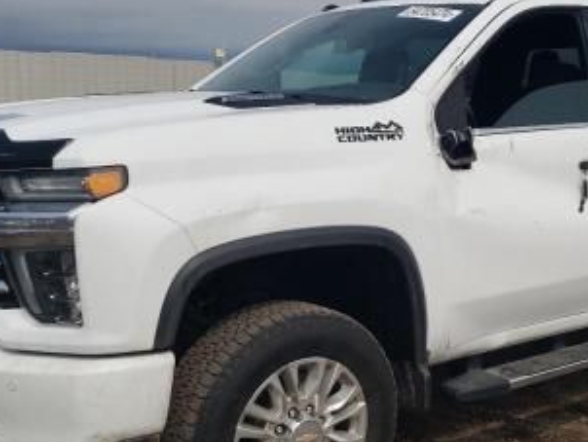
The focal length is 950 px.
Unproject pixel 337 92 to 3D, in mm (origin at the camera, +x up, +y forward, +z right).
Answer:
(522, 3917, 182)

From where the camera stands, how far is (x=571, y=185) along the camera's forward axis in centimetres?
388

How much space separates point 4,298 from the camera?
299cm

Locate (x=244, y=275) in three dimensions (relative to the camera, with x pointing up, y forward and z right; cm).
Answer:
(-19, 339, -17)

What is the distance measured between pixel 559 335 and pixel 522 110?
3.40ft

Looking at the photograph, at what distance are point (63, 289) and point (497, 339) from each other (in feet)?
5.85

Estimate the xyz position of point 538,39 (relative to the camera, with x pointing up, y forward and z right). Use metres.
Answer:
(0.78, 4.03, 1.05)

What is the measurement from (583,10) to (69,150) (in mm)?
2478

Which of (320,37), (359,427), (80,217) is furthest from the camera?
(320,37)

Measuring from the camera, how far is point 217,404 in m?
3.00

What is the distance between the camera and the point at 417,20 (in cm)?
412

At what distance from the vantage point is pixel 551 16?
4102 mm

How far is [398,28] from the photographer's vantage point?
418 centimetres

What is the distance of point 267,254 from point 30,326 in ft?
2.47

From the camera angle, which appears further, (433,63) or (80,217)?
(433,63)

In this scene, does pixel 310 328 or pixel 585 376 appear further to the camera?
pixel 585 376

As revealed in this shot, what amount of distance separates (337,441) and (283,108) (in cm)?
118

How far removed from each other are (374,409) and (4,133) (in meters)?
1.53

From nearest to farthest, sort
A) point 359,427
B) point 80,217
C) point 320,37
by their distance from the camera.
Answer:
point 80,217, point 359,427, point 320,37

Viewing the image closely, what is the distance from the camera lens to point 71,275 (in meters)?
2.85

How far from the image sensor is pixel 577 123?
13.0 ft

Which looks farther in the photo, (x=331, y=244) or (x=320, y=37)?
(x=320, y=37)

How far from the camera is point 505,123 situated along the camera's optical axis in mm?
3744
